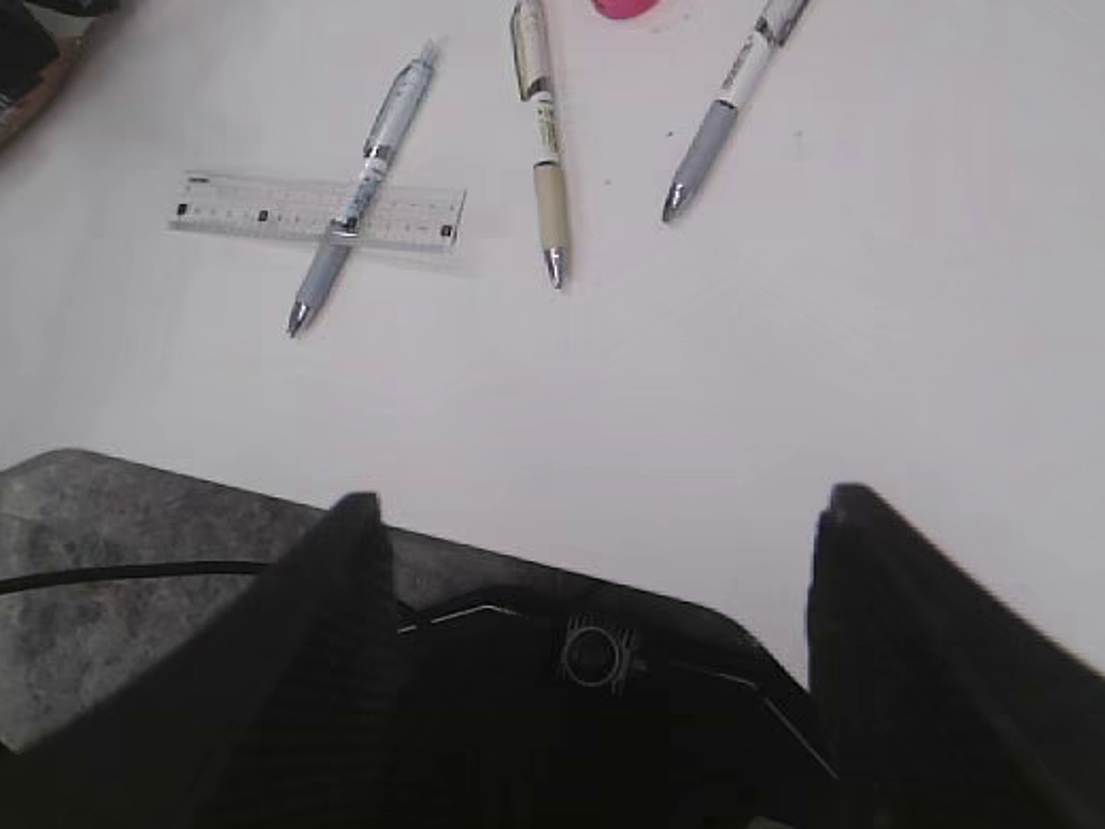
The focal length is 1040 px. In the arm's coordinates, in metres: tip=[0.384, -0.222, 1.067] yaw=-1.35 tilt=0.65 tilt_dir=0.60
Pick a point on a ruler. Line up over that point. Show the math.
Ruler: pixel (215, 202)
Where the gripper would land: (792, 492)
Offset right in the image: about -0.269 m
Offset up in the image: about 0.138 m
Image right, in the arm's axes = (cos(yaw), sin(yaw)) = (cos(-1.35), sin(-1.35)) = (0.219, -0.976)
Image up, in the arm's axes = (-sin(yaw), cos(yaw)) = (0.976, 0.219)
Move = offset right * image right + offset up * image up = -0.269 * (0.219, -0.976) + 0.138 * (0.976, 0.219) = (0.076, 0.293) m
Target = tip + move = (0.384, -0.222) + (0.076, 0.293) = (0.460, 0.071) m
Distance to move = sqrt(0.076^2 + 0.293^2) = 0.303 m
Lined up before the move (within 0.02 m)? 0.303 >= 0.02, so no
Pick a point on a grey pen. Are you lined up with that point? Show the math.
Grey pen: pixel (404, 96)
Where the gripper would land: (792, 492)
Offset right in the image: about -0.170 m
Offset up in the image: about 0.180 m
Image right, in the arm's axes = (cos(yaw), sin(yaw)) = (cos(-1.35), sin(-1.35)) = (0.219, -0.976)
Image up, in the arm's axes = (-sin(yaw), cos(yaw)) = (0.976, 0.219)
Move = offset right * image right + offset up * image up = -0.170 * (0.219, -0.976) + 0.180 * (0.976, 0.219) = (0.138, 0.205) m
Target = tip + move = (0.384, -0.222) + (0.138, 0.205) = (0.522, -0.017) m
Distance to move = sqrt(0.138^2 + 0.205^2) = 0.247 m
Lined up (within 0.02 m)? 0.247 >= 0.02, so no
